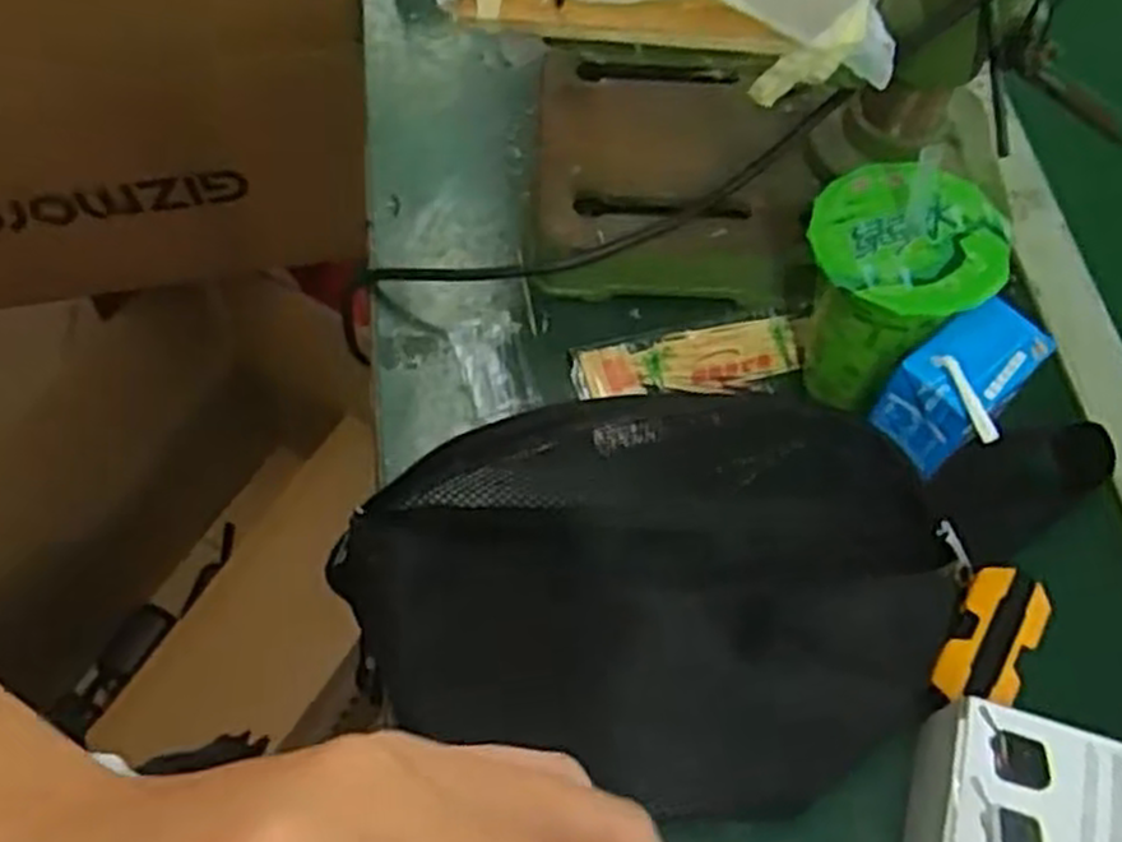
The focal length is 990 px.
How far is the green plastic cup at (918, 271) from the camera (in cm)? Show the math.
Edge pixels: (863, 165), (863, 410)
Actual size ~ 12.6 cm
Size in the image = 410 - 165 = 245 px
Depth = focal length * actual size / size in the image = 990 * 12.6 / 245 = 50.9 cm
